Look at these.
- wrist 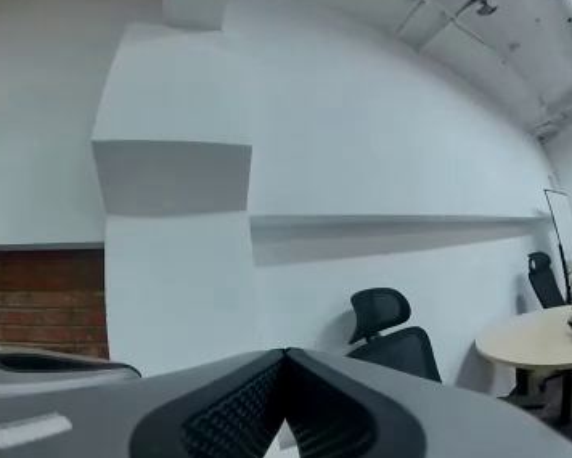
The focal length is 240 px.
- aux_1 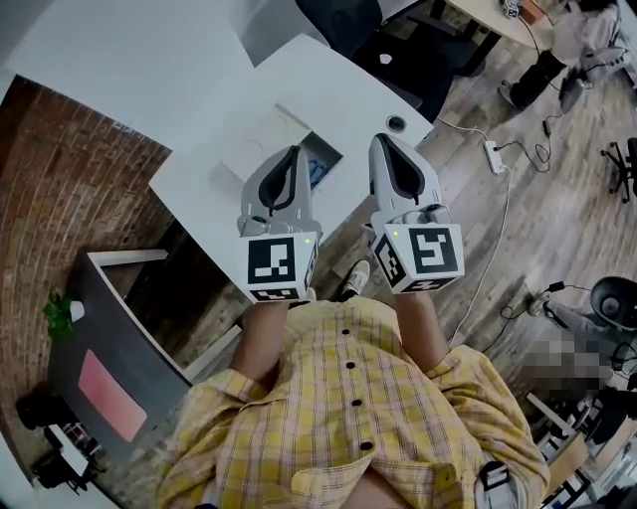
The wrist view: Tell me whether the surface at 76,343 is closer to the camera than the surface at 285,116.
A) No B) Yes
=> B
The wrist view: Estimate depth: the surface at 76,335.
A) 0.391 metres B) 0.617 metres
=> B
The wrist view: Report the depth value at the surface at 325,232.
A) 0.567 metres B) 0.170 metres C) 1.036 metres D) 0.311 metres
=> C
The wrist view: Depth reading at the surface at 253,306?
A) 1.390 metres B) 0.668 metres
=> B
